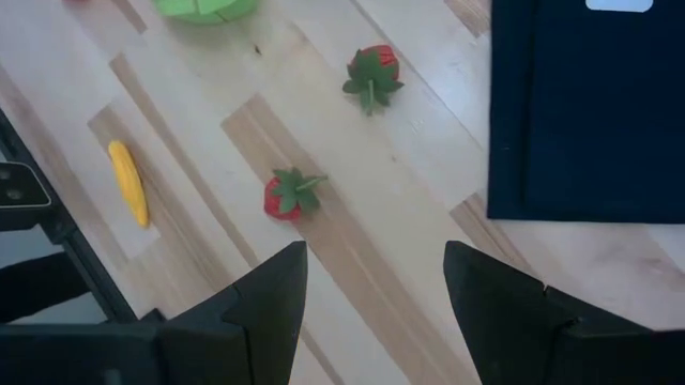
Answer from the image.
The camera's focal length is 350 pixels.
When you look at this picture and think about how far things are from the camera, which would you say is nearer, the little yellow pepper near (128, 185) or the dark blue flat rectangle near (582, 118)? The dark blue flat rectangle
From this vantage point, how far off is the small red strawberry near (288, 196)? ~21.7 cm
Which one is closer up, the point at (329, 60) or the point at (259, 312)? The point at (259, 312)
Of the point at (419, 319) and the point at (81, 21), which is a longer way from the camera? The point at (81, 21)
